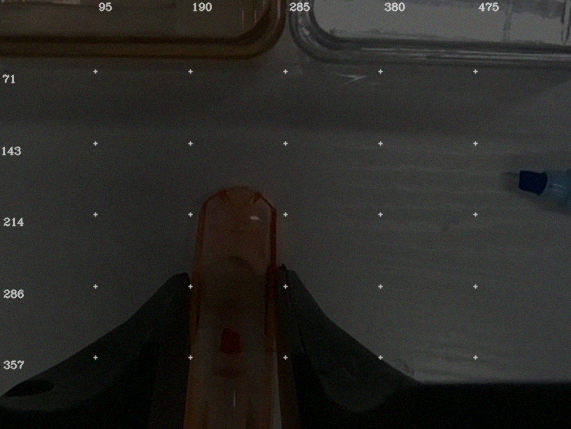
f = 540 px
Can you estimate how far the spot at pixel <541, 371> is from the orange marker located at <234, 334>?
Approximately 8.9 cm.
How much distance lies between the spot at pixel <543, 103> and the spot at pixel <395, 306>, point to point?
Approximately 6.7 cm.
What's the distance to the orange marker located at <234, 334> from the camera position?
Approximately 14.6 cm.
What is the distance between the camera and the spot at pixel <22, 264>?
Approximately 14.9 cm.
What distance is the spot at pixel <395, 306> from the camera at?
Approximately 15.3 cm.
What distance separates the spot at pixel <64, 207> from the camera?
Approximately 14.7 cm.
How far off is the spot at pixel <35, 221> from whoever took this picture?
Approximately 14.7 cm.
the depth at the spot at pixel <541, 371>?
Approximately 15.7 cm.
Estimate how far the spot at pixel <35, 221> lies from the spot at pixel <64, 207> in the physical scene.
Approximately 0.9 cm.
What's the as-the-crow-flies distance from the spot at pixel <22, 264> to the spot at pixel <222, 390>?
Approximately 6.8 cm.
